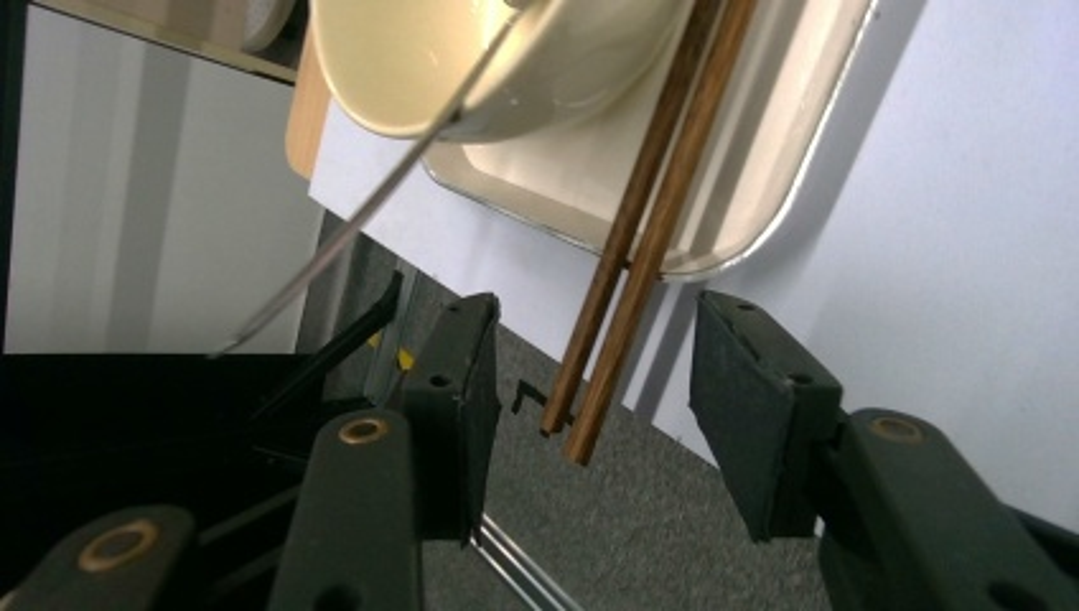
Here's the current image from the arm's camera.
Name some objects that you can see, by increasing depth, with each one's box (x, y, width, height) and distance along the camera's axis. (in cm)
brown wooden chopstick: [565, 0, 191, 463]; 12.9 cm
brown wooden chopstick: [542, 0, 181, 435]; 14.3 cm
cream bowl: [310, 0, 375, 143]; 17.4 cm
white tray: [425, 0, 448, 280]; 18.8 cm

